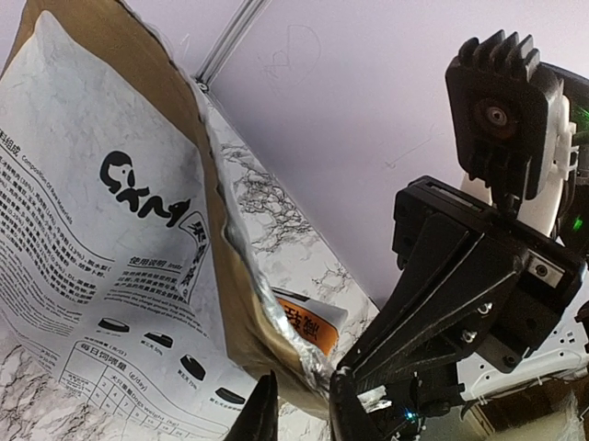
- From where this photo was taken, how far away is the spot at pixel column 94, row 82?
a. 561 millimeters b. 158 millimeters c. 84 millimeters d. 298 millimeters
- c. 84 millimeters
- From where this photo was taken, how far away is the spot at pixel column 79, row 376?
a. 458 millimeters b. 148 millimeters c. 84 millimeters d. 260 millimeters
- b. 148 millimeters
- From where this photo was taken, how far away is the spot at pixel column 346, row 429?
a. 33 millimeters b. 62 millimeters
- b. 62 millimeters
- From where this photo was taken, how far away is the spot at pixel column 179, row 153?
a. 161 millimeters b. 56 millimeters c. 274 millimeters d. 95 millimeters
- d. 95 millimeters
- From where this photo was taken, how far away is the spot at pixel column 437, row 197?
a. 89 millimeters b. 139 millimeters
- b. 139 millimeters
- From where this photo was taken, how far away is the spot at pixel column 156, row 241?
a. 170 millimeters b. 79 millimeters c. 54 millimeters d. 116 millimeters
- d. 116 millimeters
